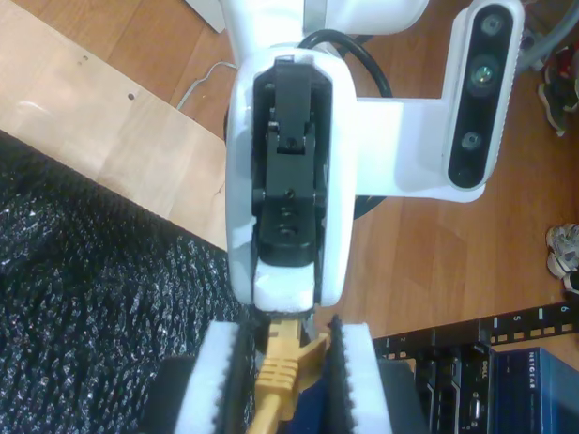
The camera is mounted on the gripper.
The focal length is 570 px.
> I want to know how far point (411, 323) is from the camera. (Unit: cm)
213.4 centimetres.
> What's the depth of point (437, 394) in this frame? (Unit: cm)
Roughly 53.0 centimetres.
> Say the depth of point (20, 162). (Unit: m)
Maybe 0.467 metres.
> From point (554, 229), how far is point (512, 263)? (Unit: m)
Straight line: 0.425 metres.
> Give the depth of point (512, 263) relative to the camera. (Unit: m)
It's 2.690 metres away.
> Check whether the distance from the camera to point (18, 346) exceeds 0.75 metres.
nope
